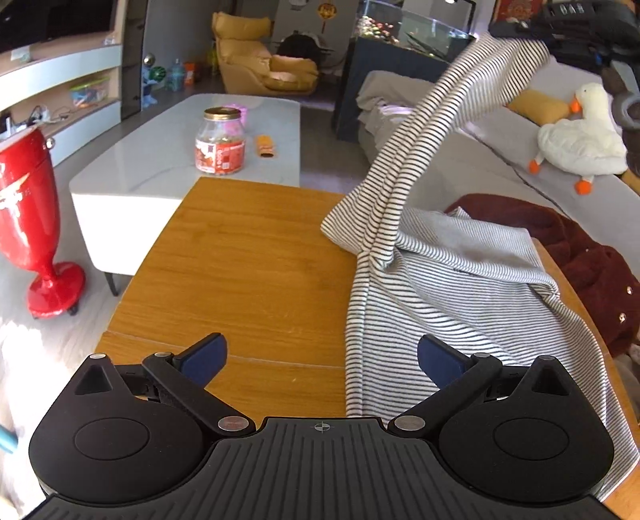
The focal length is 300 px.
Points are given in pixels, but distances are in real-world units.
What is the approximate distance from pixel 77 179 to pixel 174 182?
0.29 m

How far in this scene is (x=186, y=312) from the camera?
0.713 feet

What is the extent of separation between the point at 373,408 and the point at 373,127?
1754 mm

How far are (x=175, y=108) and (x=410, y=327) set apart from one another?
1.30 meters

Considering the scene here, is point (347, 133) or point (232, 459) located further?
point (347, 133)

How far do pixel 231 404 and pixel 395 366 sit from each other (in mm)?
117

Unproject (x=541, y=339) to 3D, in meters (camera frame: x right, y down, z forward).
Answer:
(0.236, 0.079, 0.251)

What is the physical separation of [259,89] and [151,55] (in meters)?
1.58

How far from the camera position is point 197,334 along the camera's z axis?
205mm

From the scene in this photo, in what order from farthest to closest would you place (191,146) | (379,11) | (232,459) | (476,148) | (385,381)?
1. (379,11)
2. (476,148)
3. (191,146)
4. (385,381)
5. (232,459)

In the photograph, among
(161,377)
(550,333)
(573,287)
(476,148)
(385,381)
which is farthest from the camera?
(476,148)

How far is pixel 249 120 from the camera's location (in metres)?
1.00

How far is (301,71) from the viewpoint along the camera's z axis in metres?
2.02

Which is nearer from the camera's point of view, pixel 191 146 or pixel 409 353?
pixel 409 353

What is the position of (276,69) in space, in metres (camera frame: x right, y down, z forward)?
(-0.368, -1.627, 2.086)

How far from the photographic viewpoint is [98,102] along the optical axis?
1673 millimetres

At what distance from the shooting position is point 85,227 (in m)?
0.57

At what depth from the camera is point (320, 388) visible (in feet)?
0.64

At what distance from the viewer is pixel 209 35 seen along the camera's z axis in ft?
11.42

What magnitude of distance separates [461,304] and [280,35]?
5.86 m

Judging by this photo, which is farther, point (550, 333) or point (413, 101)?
point (413, 101)

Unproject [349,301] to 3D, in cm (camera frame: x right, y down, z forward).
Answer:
(2.3, 2.9, 24.2)

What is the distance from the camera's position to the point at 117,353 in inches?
6.83
